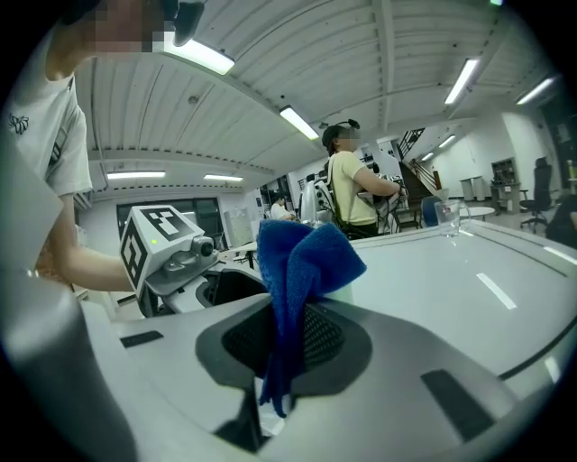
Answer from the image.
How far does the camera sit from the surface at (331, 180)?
about 30.7 in
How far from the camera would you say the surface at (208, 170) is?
about 133.5 in
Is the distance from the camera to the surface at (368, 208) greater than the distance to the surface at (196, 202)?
no
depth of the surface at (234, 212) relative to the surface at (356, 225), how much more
about 171.8 in
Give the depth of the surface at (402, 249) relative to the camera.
about 12.7 in
